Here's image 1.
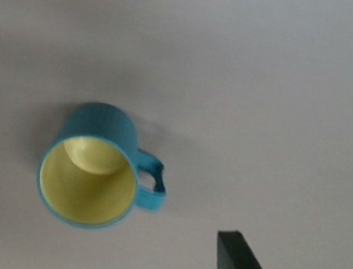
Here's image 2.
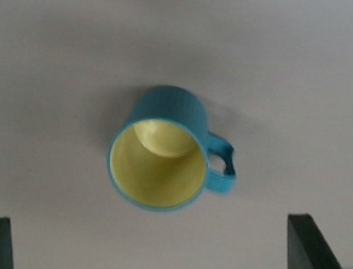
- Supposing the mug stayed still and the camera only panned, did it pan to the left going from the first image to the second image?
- Yes
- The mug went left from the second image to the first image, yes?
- Yes
